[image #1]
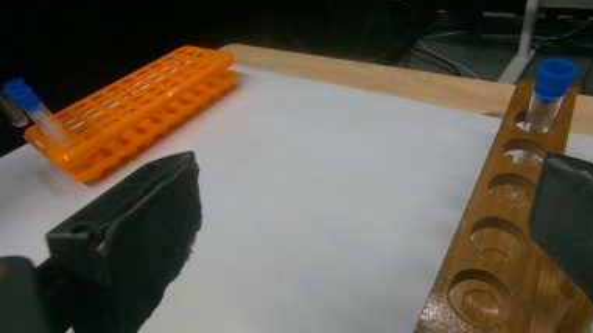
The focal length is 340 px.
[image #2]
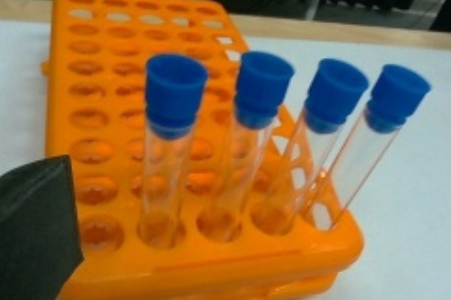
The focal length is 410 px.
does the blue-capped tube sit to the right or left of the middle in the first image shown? left
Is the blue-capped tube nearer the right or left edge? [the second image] right
